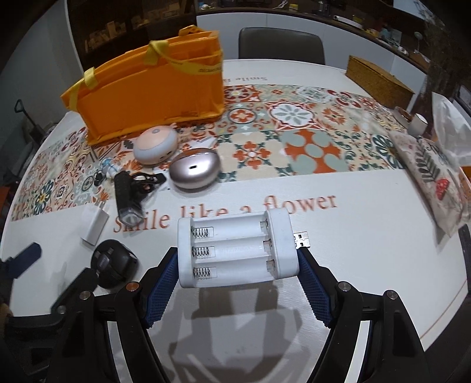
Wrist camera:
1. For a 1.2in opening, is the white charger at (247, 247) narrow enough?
nope
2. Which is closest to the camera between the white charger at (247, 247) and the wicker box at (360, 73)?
white charger
